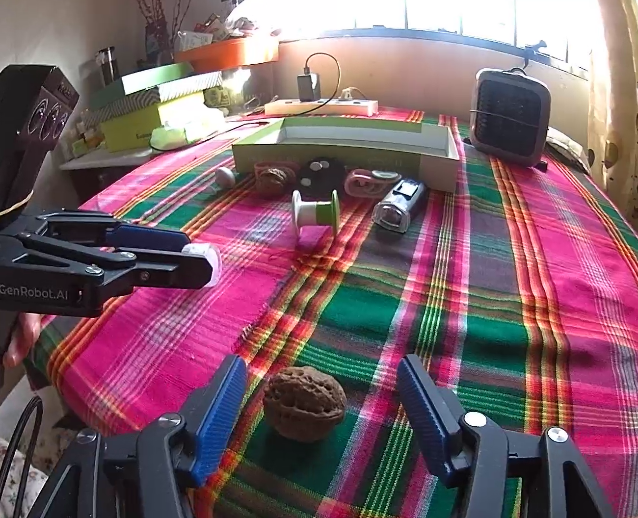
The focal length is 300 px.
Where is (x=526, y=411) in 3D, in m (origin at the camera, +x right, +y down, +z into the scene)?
(0.095, 0.067, 0.100)

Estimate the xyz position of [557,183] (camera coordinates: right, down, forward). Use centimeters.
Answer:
(32.6, -11.2, 31.0)

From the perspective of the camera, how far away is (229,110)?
722mm

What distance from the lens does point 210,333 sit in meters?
0.152

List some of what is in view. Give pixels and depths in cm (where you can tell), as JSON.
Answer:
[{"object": "cap", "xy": [205, 255]}, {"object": "brown walnut", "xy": [303, 409], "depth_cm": 9.5}]

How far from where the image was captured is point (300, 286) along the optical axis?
6.96 inches

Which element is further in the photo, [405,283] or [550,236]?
[550,236]

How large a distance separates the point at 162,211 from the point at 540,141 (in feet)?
1.548

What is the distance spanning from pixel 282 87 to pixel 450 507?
0.951 meters

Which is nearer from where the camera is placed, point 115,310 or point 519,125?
point 115,310

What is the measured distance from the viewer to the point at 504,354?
12.6 cm

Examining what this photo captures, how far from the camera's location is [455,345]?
0.441 ft

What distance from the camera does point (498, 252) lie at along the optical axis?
0.193m

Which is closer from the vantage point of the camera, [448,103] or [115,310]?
[115,310]

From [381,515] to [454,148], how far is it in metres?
0.311

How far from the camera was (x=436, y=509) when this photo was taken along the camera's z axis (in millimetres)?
75

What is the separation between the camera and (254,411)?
4.54 inches

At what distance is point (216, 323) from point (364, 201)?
0.542ft
